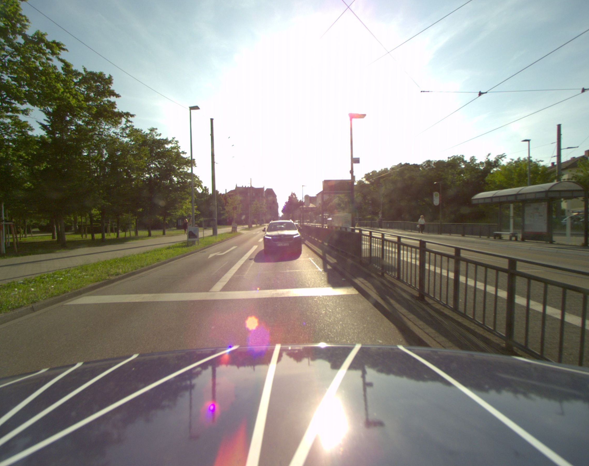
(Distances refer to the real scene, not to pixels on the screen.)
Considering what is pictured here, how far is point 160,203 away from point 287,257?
54.1ft

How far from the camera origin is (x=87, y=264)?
8.37 meters

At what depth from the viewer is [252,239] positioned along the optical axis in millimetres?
20713

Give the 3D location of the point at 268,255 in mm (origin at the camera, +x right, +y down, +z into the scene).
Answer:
(-1245, 1036, 10794)

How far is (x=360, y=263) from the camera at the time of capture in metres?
6.67

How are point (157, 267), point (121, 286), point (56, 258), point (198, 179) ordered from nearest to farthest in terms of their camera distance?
point (121, 286)
point (157, 267)
point (56, 258)
point (198, 179)

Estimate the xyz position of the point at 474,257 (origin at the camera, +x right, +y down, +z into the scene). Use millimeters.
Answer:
(7178, 969, 10124)

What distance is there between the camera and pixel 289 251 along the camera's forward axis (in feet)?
40.4

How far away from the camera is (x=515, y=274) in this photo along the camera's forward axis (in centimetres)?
724

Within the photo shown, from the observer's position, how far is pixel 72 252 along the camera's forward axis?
11043 mm

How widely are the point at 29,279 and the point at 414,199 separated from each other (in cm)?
4802

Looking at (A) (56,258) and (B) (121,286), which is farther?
(A) (56,258)

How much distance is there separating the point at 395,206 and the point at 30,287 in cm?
4882

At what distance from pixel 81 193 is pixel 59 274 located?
944cm

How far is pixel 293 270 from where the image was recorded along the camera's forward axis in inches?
303

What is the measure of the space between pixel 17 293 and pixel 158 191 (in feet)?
60.5

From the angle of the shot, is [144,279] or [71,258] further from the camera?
[71,258]

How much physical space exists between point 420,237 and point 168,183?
22554 millimetres

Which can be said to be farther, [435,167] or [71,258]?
[435,167]

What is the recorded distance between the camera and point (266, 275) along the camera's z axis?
7.08m

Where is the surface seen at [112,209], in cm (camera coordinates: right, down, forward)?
(-1571, -201, 1920)

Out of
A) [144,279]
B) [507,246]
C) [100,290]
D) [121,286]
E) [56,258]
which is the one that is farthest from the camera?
[507,246]

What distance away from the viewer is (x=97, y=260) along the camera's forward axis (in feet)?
30.7
